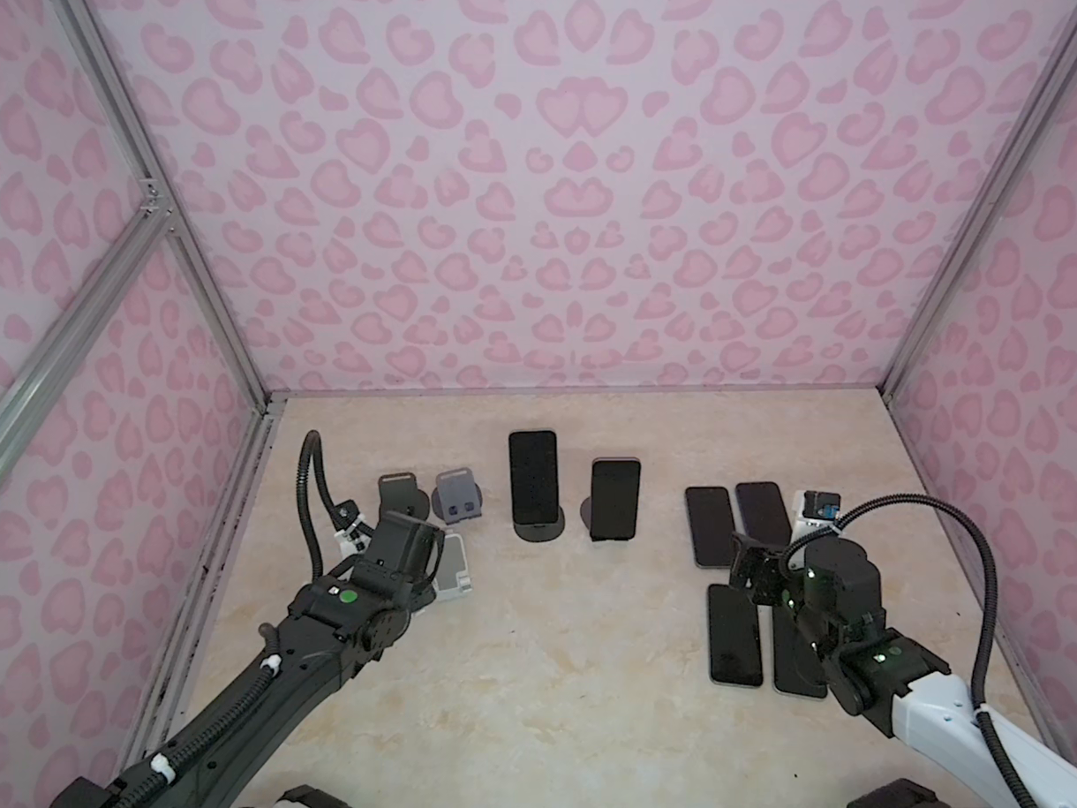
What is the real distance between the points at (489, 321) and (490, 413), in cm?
16.7
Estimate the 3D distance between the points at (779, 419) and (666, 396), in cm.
20.7
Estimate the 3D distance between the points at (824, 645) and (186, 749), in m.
0.569
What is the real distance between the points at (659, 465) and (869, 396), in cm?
44.8
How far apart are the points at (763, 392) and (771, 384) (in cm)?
4.3
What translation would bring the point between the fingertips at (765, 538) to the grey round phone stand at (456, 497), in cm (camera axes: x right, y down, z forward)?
-42.1, -4.0, 17.5
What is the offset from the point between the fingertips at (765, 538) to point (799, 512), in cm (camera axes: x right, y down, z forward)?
0.3, -4.3, -10.4
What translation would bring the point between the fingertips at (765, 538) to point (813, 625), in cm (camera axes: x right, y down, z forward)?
-1.1, 6.6, -17.6
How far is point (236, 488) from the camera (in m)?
1.139
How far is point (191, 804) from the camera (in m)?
0.420
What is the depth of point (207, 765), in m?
0.442
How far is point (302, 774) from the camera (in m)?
0.814
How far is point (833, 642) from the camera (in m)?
0.659
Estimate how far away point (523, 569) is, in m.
0.991
